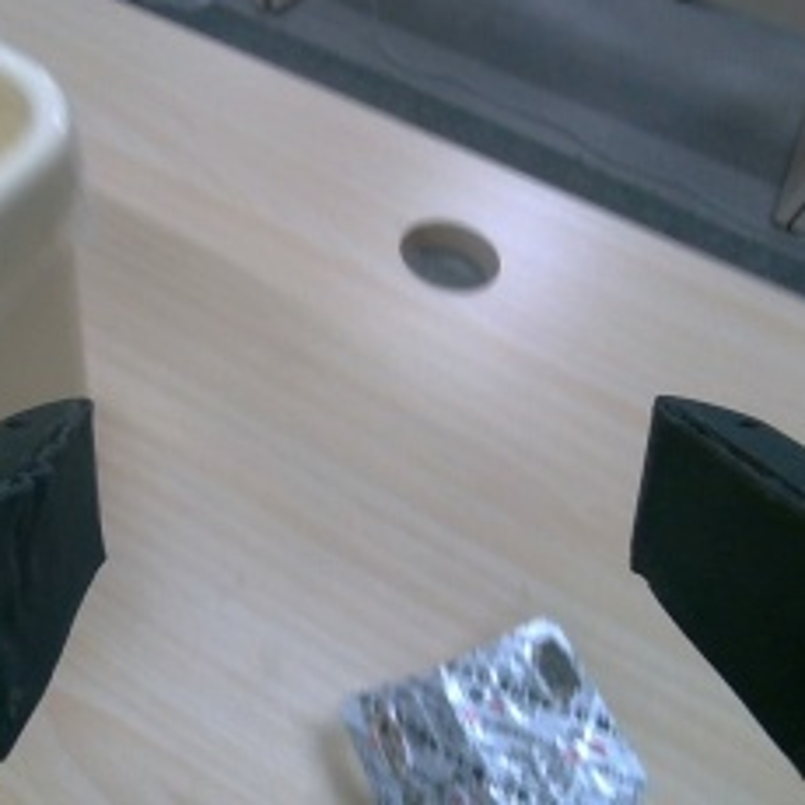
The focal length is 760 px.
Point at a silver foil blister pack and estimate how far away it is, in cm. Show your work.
Pixel: (495, 729)
Endpoints: (344, 712), (607, 712)
Apparent size = 607 − 344 = 263 px
Actual size ≈ 8.2 cm
Depth = focal length × actual size / apparent size = 760 × 8.2 / 263 = 23.7 cm
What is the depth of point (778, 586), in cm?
7.2
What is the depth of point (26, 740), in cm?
22.7
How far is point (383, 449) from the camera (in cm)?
30.1
